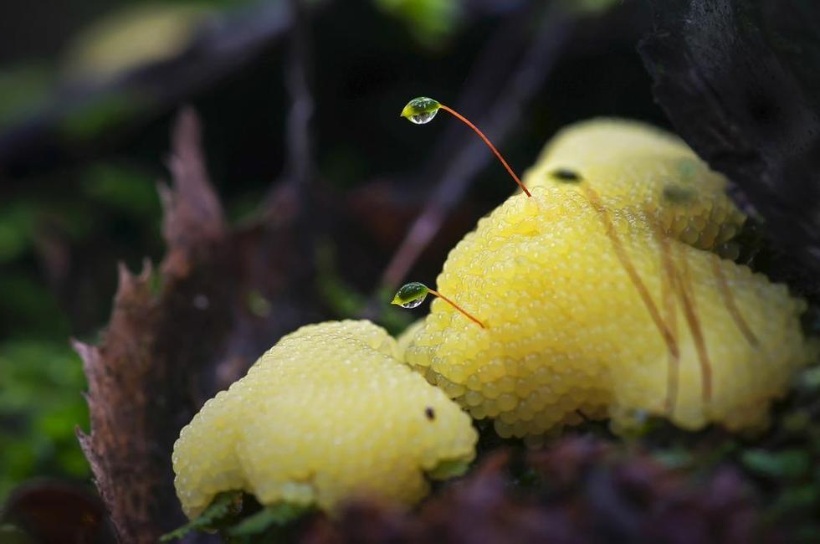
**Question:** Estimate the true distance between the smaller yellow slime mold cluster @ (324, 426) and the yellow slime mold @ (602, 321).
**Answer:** About 1.5 centimetres, straight-line.

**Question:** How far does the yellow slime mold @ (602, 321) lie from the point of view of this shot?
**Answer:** About 6.2 centimetres from the camera.

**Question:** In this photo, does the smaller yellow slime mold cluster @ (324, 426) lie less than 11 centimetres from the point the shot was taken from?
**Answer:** yes

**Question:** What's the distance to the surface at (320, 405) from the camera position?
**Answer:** Maybe 6.1 centimetres.

